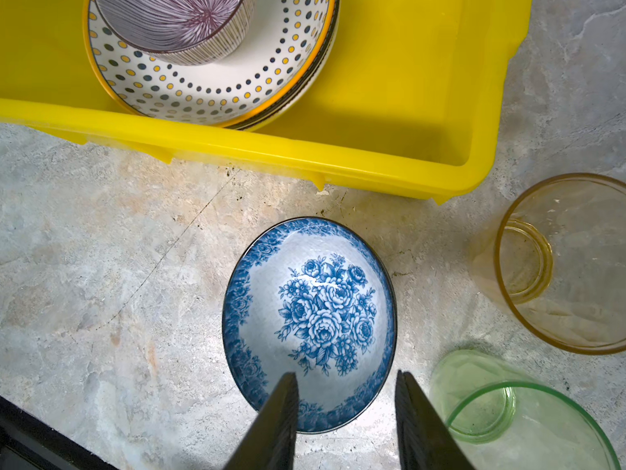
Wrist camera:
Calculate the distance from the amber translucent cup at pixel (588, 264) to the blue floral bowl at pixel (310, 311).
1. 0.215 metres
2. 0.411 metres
1. 0.215 metres
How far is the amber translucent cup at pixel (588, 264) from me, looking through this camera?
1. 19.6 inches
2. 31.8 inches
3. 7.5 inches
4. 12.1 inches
3. 7.5 inches
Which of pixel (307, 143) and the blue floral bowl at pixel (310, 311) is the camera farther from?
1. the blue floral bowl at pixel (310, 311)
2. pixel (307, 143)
1. the blue floral bowl at pixel (310, 311)
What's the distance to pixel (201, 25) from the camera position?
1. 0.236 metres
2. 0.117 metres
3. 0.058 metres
1. 0.236 metres
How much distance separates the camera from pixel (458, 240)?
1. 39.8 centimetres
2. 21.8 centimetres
2. 21.8 centimetres
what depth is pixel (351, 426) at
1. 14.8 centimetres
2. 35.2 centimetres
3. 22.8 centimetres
3. 22.8 centimetres
